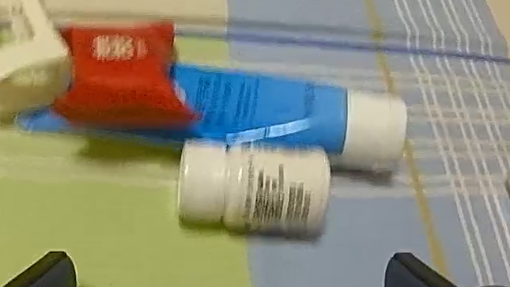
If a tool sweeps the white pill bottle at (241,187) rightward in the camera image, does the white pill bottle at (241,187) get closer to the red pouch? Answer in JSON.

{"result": "no"}

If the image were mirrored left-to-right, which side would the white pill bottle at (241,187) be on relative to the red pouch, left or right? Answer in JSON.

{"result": "left"}

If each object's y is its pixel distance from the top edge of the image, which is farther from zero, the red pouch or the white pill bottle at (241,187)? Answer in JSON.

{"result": "the white pill bottle"}

